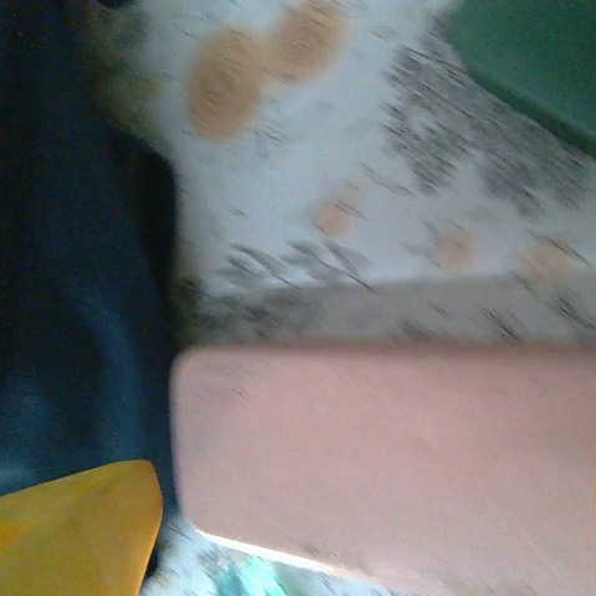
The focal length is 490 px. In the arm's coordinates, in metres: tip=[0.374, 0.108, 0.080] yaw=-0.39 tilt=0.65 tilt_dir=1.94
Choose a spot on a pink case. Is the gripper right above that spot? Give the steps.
Pink case: at (431, 471)
Where the gripper would land: (444, 434)
Offset right in the image ≈ -0.003 m
Offset up in the image ≈ -0.010 m
Image right, in the arm's axes = (cos(yaw), sin(yaw)) = (cos(-0.39), sin(-0.39)) = (0.925, -0.380)
Image up, in the arm's axes = (-sin(yaw), cos(yaw)) = (0.380, 0.925)
Move = offset right * image right + offset up * image up = -0.003 * (0.925, -0.380) + (-0.010) * (0.380, 0.925) = (-0.007, -0.008) m
Target = tip + move = (0.374, 0.108) + (-0.007, -0.008) = (0.367, 0.100) m
Distance to move = sqrt((-0.007)^2 + (-0.008)^2) = 0.011 m
Lined up (within 0.02 m)? 0.011 < 0.02, so yes
